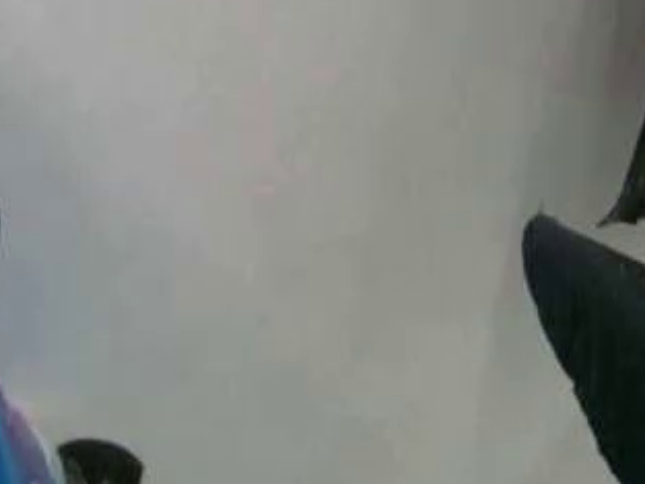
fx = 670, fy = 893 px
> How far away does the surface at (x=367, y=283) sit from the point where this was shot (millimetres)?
423mm.
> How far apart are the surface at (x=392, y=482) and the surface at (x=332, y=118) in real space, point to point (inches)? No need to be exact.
8in.
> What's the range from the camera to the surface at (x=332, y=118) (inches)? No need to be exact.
15in.
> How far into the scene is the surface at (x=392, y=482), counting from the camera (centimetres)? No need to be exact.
48cm.
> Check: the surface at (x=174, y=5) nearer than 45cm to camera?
Yes.
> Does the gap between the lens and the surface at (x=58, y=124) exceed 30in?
No.
